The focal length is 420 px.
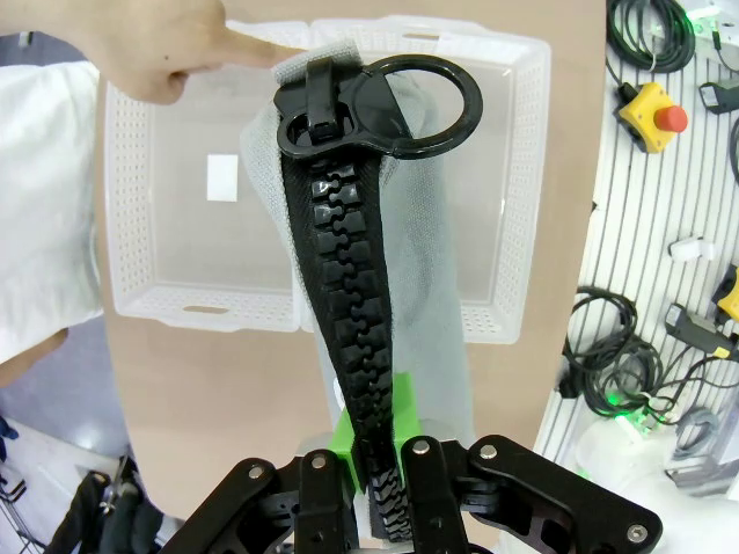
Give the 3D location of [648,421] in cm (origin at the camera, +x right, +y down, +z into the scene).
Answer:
(46.1, 23.5, 55.8)

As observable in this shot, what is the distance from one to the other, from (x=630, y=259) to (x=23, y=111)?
0.86m

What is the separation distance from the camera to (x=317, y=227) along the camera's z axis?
110 mm

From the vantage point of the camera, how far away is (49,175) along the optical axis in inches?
15.25

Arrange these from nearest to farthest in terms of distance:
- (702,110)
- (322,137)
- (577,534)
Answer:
(577,534), (322,137), (702,110)

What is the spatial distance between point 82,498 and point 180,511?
1510mm

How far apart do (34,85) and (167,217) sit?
26.9cm

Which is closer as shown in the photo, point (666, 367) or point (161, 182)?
point (161, 182)

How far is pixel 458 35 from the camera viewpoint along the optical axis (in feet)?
1.05

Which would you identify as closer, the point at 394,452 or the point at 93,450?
the point at 394,452

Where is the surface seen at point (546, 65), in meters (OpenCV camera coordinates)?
(0.160, -0.192, 0.325)

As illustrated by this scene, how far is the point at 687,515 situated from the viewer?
1.195 feet

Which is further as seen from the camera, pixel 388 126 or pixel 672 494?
pixel 672 494

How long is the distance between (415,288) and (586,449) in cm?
62.7

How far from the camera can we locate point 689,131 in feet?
1.64

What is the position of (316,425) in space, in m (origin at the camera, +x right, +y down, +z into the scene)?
(-0.065, 0.185, 0.498)

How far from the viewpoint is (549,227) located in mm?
444

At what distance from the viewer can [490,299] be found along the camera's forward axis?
0.44m

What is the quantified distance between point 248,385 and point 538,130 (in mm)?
424

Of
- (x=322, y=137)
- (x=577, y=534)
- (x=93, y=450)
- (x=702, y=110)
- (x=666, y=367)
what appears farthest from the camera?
(x=93, y=450)

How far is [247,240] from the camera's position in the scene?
17.43 inches

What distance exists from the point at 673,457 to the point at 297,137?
0.93 metres

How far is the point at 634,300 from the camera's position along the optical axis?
0.58 meters
